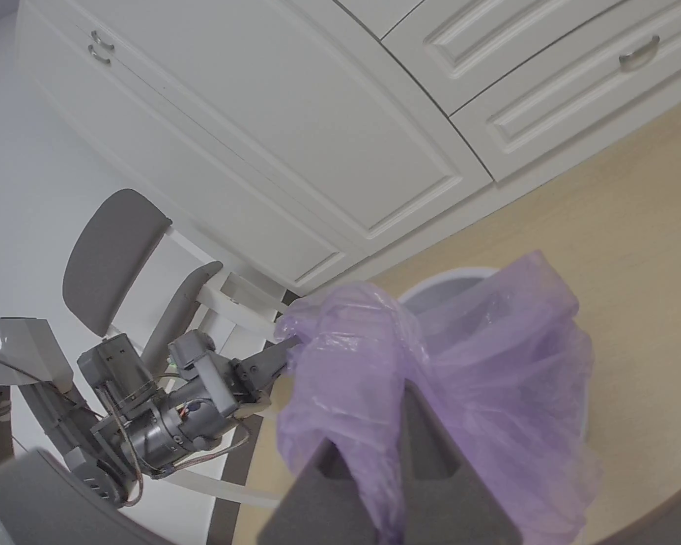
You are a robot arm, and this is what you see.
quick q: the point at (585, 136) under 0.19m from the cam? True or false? false
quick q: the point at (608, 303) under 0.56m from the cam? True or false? true
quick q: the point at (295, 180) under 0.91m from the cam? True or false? true
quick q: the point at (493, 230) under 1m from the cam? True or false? true
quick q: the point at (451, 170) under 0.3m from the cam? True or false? false
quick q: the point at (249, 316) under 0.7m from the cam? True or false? true
